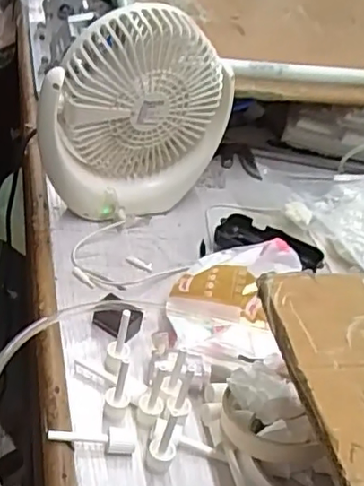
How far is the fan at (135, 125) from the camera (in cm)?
61.6
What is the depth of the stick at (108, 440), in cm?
43.9
